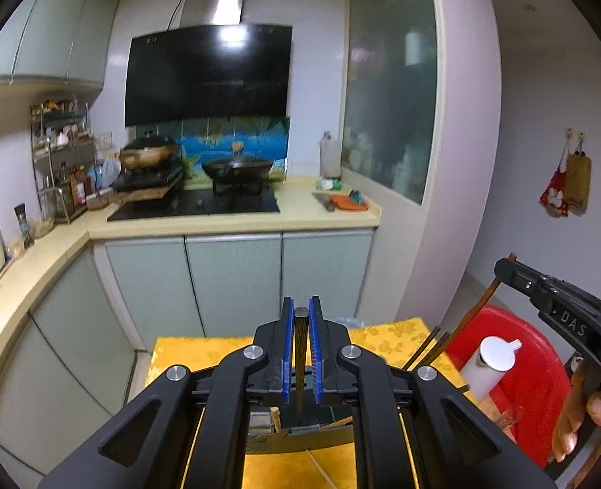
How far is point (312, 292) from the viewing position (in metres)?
1.06

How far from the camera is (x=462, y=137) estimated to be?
577 mm

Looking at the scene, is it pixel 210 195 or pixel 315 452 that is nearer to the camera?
pixel 315 452

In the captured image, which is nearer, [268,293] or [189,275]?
[189,275]

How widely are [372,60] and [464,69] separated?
1.696 feet

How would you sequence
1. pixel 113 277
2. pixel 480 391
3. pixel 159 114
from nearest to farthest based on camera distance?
pixel 480 391 → pixel 113 277 → pixel 159 114

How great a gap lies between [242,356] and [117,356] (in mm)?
1241

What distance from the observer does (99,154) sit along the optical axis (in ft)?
3.26

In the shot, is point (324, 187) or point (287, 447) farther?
point (324, 187)

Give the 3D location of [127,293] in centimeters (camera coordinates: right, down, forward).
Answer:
(-75.5, 21.6, 86.2)

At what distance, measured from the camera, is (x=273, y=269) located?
958mm

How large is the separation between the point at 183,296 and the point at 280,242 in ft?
1.54

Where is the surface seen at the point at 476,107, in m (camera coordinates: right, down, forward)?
(0.565, -0.439, 0.538)

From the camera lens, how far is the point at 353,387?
0.214ft

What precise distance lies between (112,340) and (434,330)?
1.22 m

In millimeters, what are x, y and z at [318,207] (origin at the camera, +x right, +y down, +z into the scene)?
(77, -154, 1017)

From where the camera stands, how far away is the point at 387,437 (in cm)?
4.2

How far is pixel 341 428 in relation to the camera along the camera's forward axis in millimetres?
241

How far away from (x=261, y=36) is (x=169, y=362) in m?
1.33

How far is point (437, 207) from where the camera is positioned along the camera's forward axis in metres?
0.67

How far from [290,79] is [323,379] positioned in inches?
55.26

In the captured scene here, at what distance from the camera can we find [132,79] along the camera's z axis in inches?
31.12

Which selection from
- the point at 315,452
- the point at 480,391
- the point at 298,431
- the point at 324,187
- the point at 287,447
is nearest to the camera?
the point at 298,431
